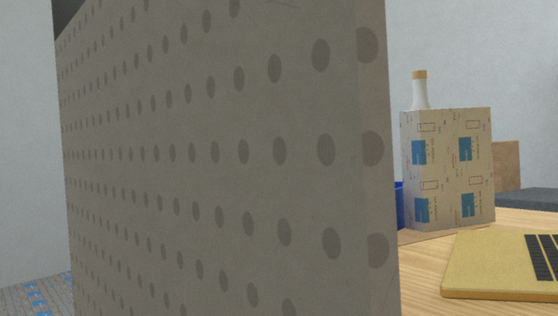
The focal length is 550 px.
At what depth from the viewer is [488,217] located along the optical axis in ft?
3.310

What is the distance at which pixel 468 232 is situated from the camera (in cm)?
87.4

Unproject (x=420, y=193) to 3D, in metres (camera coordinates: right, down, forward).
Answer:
(0.248, 0.063, 0.957)

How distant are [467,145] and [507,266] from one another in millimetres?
377

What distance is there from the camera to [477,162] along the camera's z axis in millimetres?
997

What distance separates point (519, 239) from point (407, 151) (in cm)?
25.4

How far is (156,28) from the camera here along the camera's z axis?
1.789 feet

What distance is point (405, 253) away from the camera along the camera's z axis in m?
0.806

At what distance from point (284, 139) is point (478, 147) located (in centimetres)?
74.8

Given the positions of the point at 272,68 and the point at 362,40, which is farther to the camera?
the point at 272,68

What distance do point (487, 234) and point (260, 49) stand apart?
0.627 m

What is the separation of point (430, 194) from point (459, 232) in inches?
3.90

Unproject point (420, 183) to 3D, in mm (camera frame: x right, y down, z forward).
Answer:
(247, 44, 955)

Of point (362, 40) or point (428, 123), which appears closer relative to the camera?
point (362, 40)

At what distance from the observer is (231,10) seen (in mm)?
395

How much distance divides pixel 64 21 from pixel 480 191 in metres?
1.088

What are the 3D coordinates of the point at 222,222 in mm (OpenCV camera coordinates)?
(-45, 51, 436)

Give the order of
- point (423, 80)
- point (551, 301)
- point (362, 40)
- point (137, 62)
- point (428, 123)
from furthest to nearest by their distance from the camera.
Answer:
point (423, 80) → point (428, 123) → point (137, 62) → point (551, 301) → point (362, 40)

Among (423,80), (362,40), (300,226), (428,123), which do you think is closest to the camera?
(362,40)

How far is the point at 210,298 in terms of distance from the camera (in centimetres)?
47.0

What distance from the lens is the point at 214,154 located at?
440 millimetres

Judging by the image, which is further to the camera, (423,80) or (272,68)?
(423,80)

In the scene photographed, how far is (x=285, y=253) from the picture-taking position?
13.82 inches
